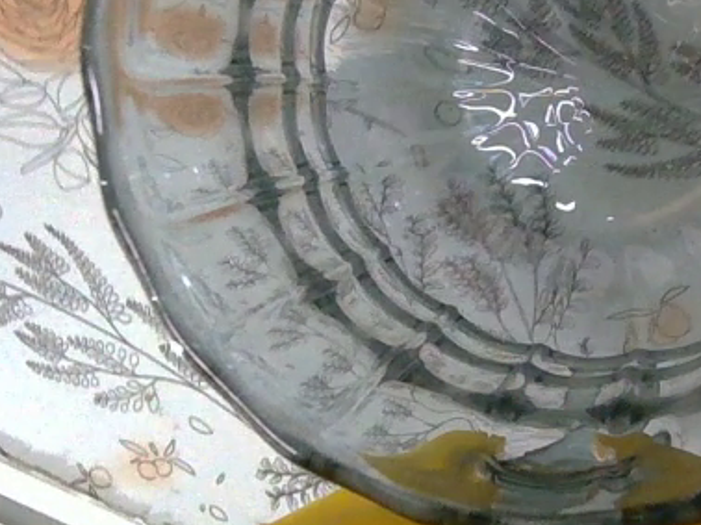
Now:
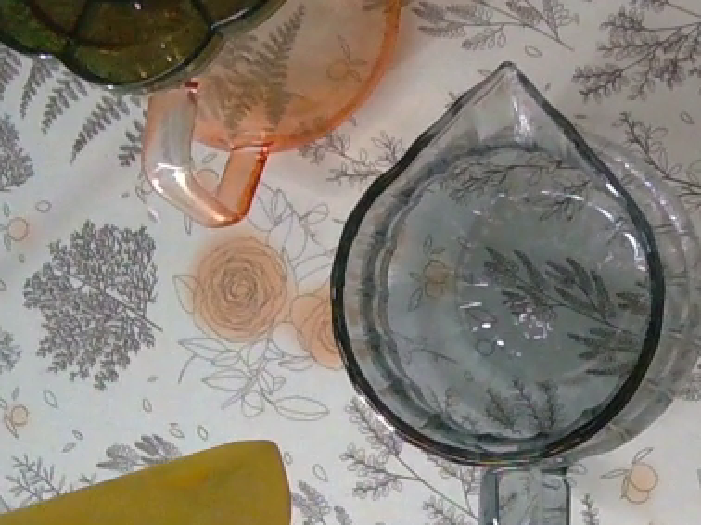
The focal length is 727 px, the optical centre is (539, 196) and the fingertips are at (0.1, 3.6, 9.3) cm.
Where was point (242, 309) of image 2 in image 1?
[45, 15]
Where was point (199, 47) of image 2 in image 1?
out of view
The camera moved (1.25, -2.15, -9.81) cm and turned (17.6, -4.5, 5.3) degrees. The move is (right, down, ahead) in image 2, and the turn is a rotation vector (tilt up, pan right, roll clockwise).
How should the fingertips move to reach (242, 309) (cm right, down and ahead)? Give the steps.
Match in image 1: (45, 15)
Lens distortion: small
Corrected for the turn = (45, 15) rotated by (-17.6, 4.5, -5.3) degrees = (129, 285)
Parallax in x = 129 - 242 = -113 px
Pixels from centre = 129 - 539 = -410 px
Depth = (focal length * move right - pixels from centre * move ahead) / parallax = (727 * 1.25 - (-410) * (-9.81)) / (-113) = (908.75 - 4022.1) / (-113) = -3113.35 / (-113) = 27.6 cm
Right of the camera = (x - centre x) * depth / focal length = (242 - 539) * 27.6 / 727 = -11.3 cm
Down from the camera = (y - centre y) * depth / focal length = (309 - 196) * 27.6 / 727 = 4.3 cm
From the fingertips = (right, down, depth) - fingertips = (-11.3, 4.3, 27.6) - (0.1, 3.6, 9.3) = (-11.4, 0.7, 18.3) cm
Would closing now pinch that exact spot? no
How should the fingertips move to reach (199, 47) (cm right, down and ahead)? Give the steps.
Match in image 1: out of view, so can't triangulate
Depth: about 18.2 cm
Right of the camera = (x - centre x) * depth / focal length = (199 - 539) * 18.2 / 727 = -8.5 cm
Down from the camera = (y - centre y) * depth / focal length = (47 - 196) * 18.2 / 727 = -3.7 cm
From the fingertips = (right, down, depth) - fingertips = (-8.5, -3.7, 18.2) - (0.1, 3.6, 9.3) = (-8.6, -7.3, 8.9) cm
Would closing now pinch that exact spot? no
